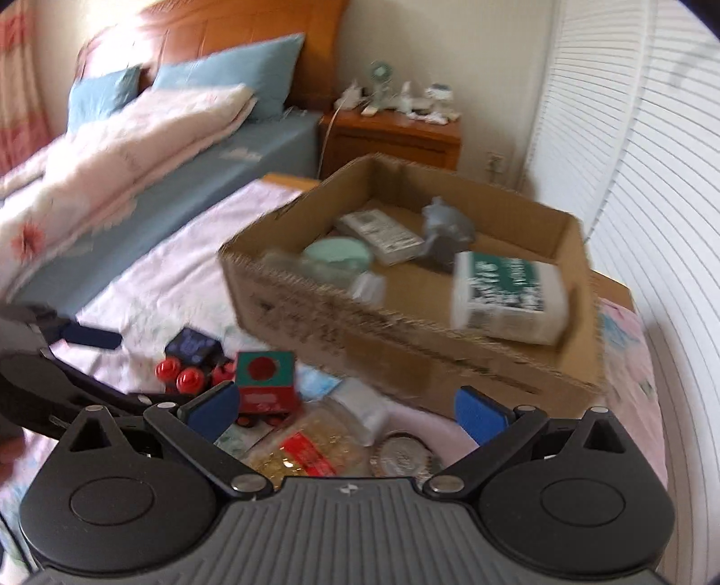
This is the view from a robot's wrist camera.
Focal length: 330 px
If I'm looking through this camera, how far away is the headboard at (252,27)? 96.9 cm.
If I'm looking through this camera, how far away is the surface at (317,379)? 23.2 cm.
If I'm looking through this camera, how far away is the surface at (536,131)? 107.7 cm.
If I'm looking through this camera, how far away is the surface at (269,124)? 99.7 cm.
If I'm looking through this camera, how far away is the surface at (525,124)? 112.1 cm.
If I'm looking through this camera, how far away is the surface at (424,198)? 36.8 cm.
